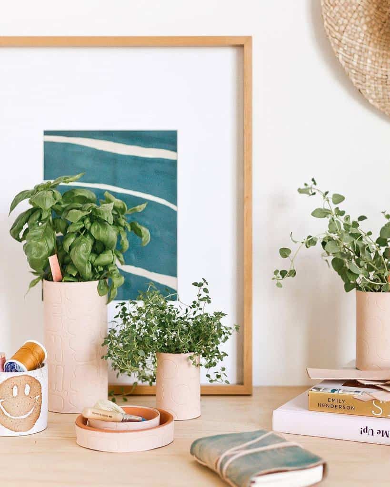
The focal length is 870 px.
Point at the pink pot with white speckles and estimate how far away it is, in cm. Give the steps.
Pixel: (178, 385)
Endpoints: (170, 353), (185, 419)
Size in the image = √((185 - 170)² + (419 - 353)²) = 68 px
True size ≈ 8.9 cm
Depth = focal length · true size / size in the image = 870 · 8.9 / 68 = 113.9 cm
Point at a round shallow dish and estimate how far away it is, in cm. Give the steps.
Pixel: (125, 437)
Endpoints: (76, 439), (173, 433)
Size in the image = √((173 - 76)² + (439 - 433)²) = 97 px
True size ≈ 11.5 cm
Depth = focal length · true size / size in the image = 870 · 11.5 / 97 = 103.1 cm
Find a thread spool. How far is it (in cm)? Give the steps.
Pixel: (26, 357)
Endpoints: (4, 370), (44, 347)
Size in the image = √((44 - 4)² + (370 - 347)²) = 46 px
True size ≈ 6.0 cm
Depth = focal length · true size / size in the image = 870 · 6.0 / 46 = 113.5 cm
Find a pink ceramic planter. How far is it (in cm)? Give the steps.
Pixel: (75, 345)
Endpoints: (73, 282), (77, 412)
Size in the image = √((77 - 73)² + (412 - 282)²) = 130 px
True size ≈ 17.7 cm
Depth = focal length · true size / size in the image = 870 · 17.7 / 130 = 118.5 cm
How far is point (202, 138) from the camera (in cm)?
132.5
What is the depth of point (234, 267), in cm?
132.8
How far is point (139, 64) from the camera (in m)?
1.322
